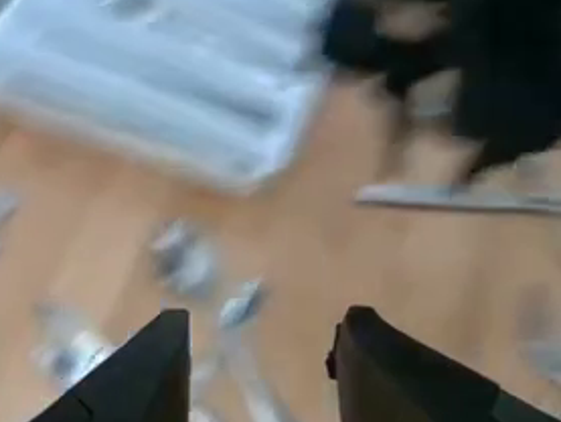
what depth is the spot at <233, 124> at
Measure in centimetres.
54.7 centimetres

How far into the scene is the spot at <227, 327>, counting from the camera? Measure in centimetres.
45.5 centimetres

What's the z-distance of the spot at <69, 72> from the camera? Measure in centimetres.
52.5 centimetres

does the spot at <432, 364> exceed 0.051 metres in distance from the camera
yes

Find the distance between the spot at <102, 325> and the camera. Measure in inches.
17.4 inches

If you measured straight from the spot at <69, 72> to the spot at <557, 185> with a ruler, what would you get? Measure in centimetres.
41.5 centimetres

